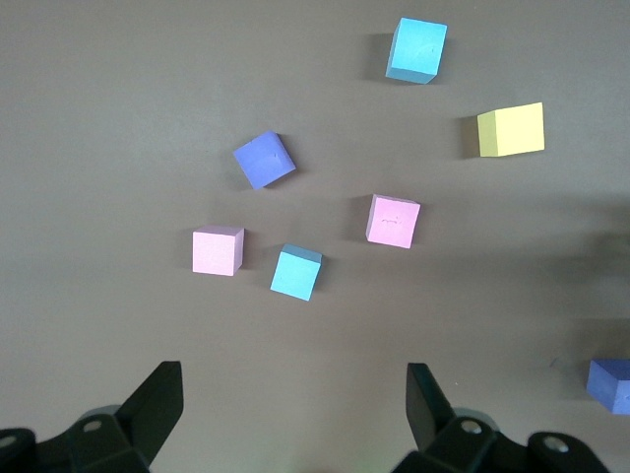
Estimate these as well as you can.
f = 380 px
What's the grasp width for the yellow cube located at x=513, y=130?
About 5.7 cm
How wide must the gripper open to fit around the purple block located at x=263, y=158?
About 6.2 cm
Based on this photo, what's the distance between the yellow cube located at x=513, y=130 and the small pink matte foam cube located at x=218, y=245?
About 42.9 cm
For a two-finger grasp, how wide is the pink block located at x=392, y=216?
About 6.3 cm
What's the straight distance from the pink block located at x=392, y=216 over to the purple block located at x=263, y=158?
About 19.4 cm
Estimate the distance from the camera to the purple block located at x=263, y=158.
About 52.0 cm
